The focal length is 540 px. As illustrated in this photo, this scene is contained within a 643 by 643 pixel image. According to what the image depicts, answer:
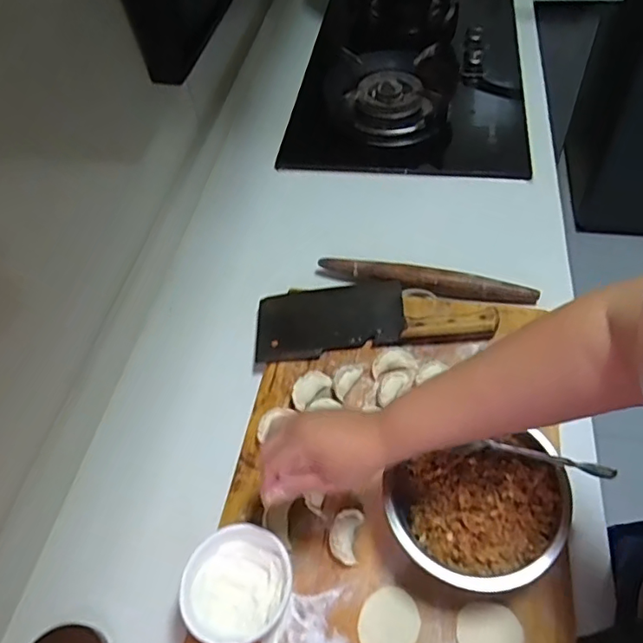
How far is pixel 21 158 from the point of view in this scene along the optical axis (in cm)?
83.8

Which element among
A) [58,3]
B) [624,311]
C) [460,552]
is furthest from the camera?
[58,3]

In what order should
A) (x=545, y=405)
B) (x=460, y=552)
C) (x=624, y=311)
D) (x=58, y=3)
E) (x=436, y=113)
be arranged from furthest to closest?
(x=436, y=113), (x=58, y=3), (x=460, y=552), (x=545, y=405), (x=624, y=311)

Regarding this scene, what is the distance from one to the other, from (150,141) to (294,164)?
0.762 ft

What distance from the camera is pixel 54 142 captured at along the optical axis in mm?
840

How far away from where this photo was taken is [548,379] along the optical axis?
0.37m

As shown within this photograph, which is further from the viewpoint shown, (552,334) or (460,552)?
(460,552)

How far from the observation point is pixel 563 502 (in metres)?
0.49

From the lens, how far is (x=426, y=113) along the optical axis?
3.291 ft

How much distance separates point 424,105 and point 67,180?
24.74 inches

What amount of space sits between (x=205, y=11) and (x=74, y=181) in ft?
1.09

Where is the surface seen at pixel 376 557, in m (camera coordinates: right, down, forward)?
(0.056, 0.236, 0.534)

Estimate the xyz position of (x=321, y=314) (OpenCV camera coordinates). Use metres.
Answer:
(0.003, -0.010, 0.722)

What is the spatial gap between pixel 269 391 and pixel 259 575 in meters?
0.21

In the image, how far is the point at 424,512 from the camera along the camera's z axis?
516 mm

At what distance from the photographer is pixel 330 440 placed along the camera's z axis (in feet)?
1.46

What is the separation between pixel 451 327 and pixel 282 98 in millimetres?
762

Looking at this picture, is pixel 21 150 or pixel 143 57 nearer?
pixel 143 57

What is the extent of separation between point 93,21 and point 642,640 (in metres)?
0.86

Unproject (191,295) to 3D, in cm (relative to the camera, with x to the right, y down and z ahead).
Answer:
(-24.4, -5.1, 105.2)

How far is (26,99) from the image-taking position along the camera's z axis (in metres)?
0.78

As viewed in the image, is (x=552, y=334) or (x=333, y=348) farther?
(x=333, y=348)

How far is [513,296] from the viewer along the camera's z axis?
0.72m
